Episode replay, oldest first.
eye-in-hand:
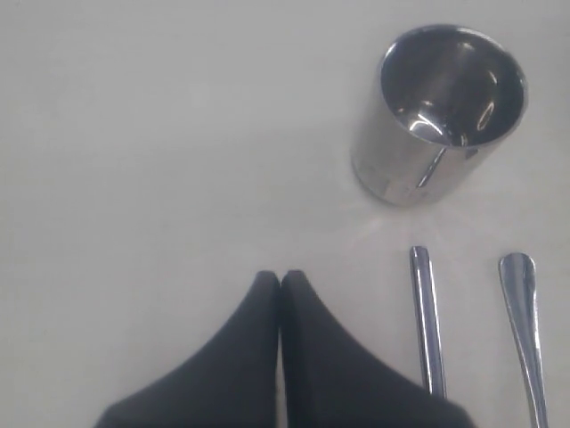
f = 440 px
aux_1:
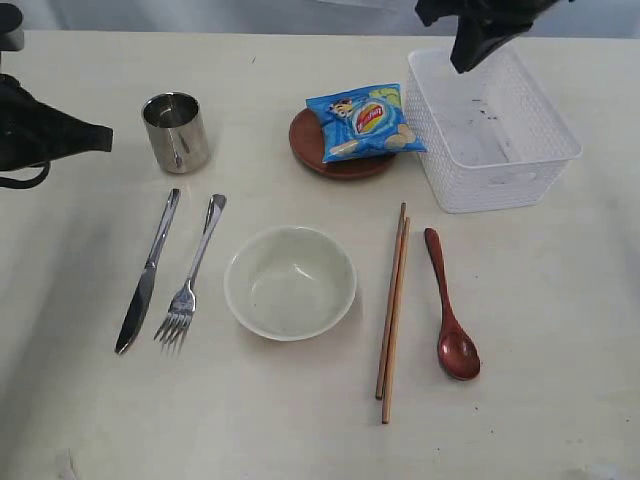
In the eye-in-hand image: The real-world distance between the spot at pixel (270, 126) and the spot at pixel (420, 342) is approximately 16cm.
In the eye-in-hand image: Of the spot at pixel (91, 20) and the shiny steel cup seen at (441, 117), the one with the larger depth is the spot at pixel (91, 20).
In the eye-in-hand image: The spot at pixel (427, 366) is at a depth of 23cm.
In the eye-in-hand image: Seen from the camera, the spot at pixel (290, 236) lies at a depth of 27cm.
